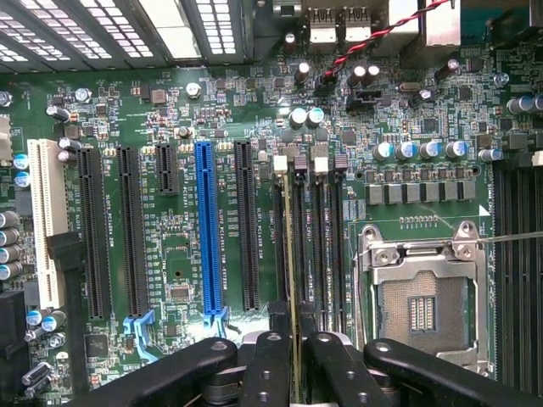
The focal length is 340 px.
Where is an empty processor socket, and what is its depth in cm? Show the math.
Location: (422, 306)
Edges: (369, 298), (487, 294)
Apparent span = √((487 − 369)² + (298 − 294)²) = 118 px
Physical span ≈ 6.9 cm
Depth = focal length × physical span / apparent span = 340 × 6.9 / 118 = 19.9 cm
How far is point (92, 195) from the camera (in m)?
0.177
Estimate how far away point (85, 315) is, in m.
0.184
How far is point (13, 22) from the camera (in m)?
0.130
